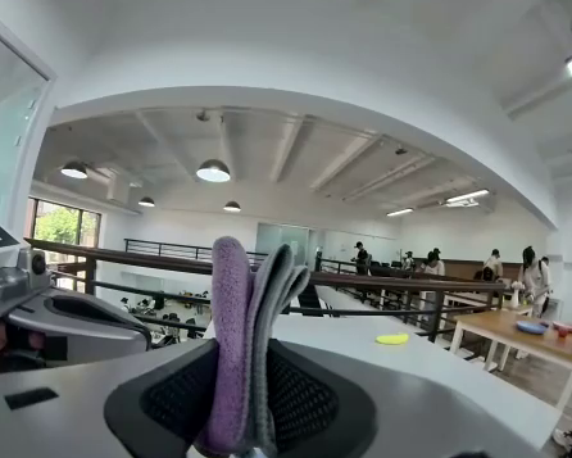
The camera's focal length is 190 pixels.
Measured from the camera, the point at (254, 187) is 6.62 m away.
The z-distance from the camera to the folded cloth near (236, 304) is 0.10 m.
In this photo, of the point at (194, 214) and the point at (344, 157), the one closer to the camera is the point at (344, 157).
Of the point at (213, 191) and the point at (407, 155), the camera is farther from the point at (213, 191).
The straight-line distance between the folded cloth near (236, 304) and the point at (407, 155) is 5.41 m.
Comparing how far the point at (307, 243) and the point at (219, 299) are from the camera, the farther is the point at (307, 243).
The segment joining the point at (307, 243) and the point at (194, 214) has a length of 4.09 m.
